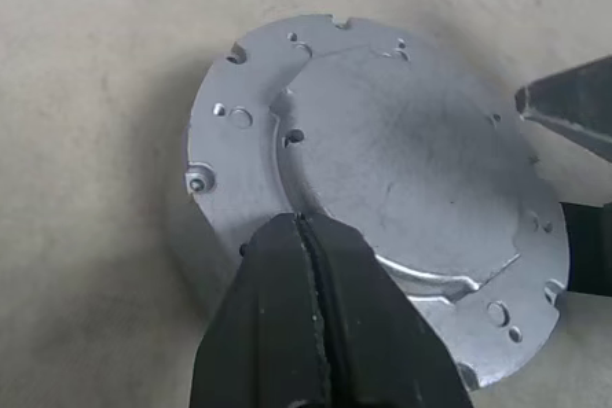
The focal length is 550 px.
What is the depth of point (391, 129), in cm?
12.4
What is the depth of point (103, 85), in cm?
12.9
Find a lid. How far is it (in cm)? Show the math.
Pixel: (402, 175)
Edges: (189, 116), (568, 257)
Apparent span = √((568 - 189)² + (257 - 116)²) = 404 px
Actual span ≈ 9.2 cm
Distance = focal length × actual span / apparent span = 550 × 9.2 / 404 = 12.5 cm
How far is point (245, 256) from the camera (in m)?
0.09
